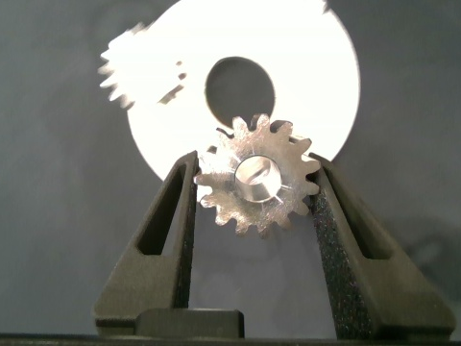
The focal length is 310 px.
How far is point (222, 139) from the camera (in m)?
0.103
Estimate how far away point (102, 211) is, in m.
0.216
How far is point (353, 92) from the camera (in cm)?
19.3
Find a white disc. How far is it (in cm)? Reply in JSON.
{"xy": [281, 34], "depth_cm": 19.1}
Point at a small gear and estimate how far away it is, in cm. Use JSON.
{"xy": [269, 188], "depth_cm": 10.5}
